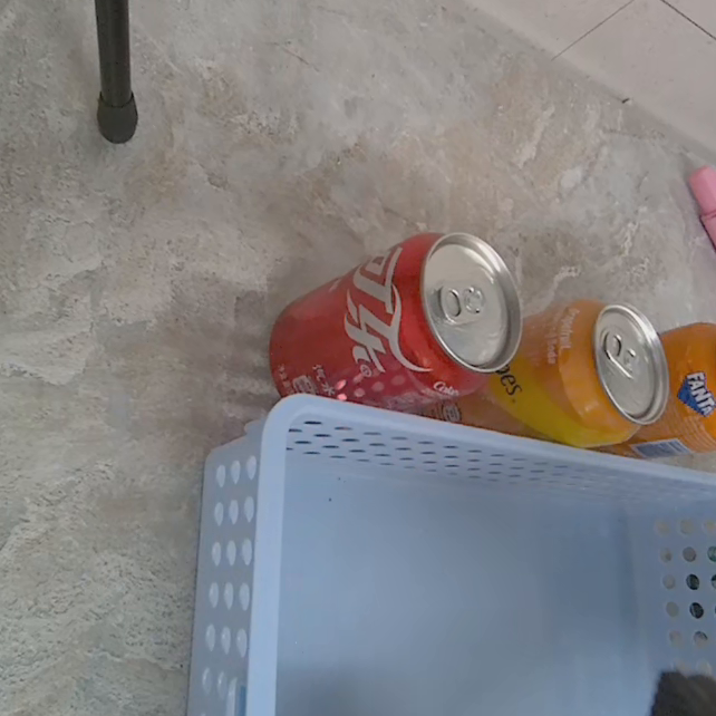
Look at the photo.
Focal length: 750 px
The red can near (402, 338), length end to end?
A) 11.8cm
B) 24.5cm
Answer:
A
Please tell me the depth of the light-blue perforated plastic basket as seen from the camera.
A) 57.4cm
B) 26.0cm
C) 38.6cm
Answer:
C
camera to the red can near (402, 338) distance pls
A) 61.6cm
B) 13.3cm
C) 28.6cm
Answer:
C
